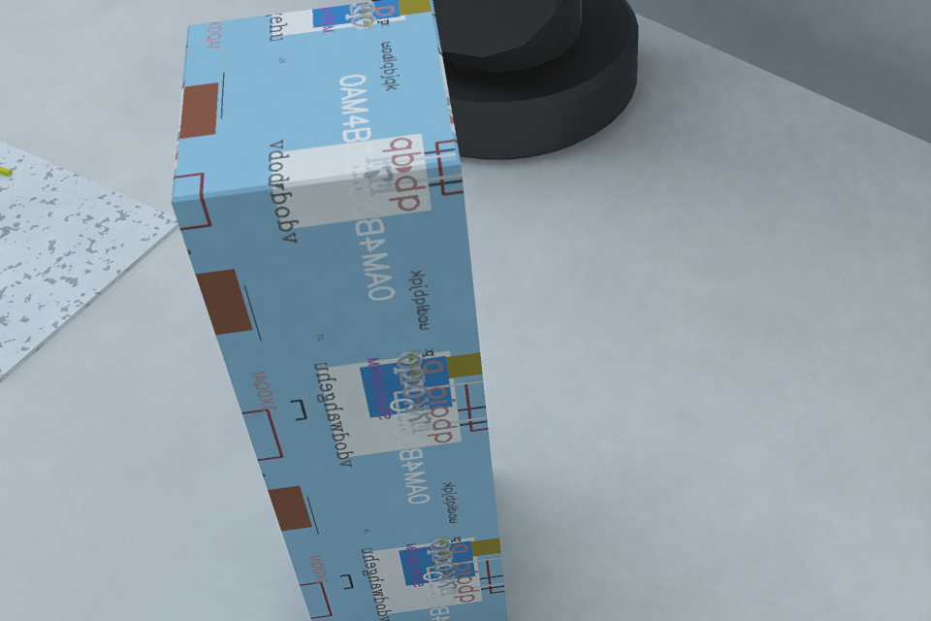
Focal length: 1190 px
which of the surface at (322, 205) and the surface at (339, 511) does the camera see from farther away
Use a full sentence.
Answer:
When the surface at (322, 205) and the surface at (339, 511) are compared by camera distance, the farther is the surface at (339, 511).
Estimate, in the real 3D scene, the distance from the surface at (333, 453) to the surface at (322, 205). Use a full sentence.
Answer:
From the surface at (333, 453) to the surface at (322, 205) it is 9.1 centimetres.
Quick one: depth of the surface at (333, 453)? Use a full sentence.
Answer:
The z-distance from the camera to the surface at (333, 453) is 33.4 centimetres.
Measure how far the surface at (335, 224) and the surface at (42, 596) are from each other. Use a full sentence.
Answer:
The distance of the surface at (335, 224) from the surface at (42, 596) is about 24.4 centimetres.
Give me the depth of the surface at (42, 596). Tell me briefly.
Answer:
The surface at (42, 596) is at a depth of 44.1 centimetres.
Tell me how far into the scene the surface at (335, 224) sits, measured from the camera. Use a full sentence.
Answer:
The distance from the camera to the surface at (335, 224) is 27.4 centimetres.
